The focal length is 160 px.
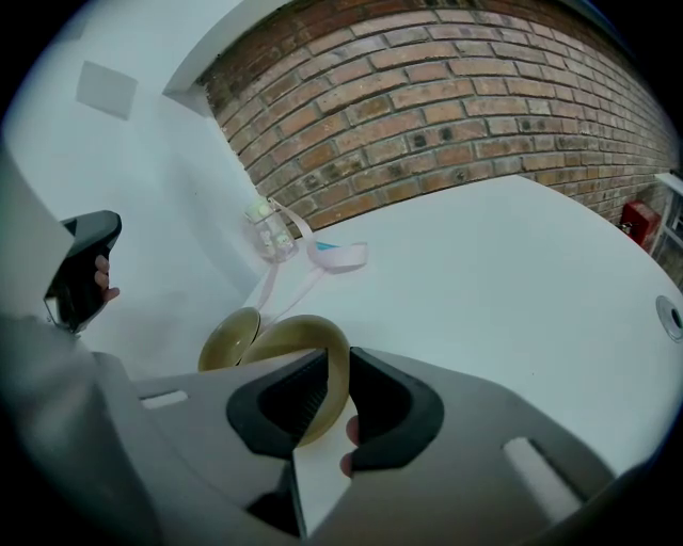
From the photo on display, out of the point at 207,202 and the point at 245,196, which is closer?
the point at 207,202

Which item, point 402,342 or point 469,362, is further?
point 402,342

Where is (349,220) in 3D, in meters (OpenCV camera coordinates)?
(0.028, -0.154, 0.484)

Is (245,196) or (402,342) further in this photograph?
(245,196)

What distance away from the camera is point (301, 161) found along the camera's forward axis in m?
0.406

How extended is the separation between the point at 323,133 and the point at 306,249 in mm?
322

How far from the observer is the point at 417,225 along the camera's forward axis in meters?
0.306

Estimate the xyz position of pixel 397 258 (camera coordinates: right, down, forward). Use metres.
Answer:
(0.093, -0.019, 0.255)

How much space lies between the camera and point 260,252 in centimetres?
44.4

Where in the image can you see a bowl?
(227,342)

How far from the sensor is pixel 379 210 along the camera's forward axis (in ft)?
1.471

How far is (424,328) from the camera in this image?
0.152 meters

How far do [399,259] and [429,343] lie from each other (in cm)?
14.4

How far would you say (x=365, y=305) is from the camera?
21.0cm

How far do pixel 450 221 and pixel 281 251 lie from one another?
1.345 ft

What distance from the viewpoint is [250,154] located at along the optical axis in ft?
1.314

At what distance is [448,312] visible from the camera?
152 millimetres

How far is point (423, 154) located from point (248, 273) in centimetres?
59.7
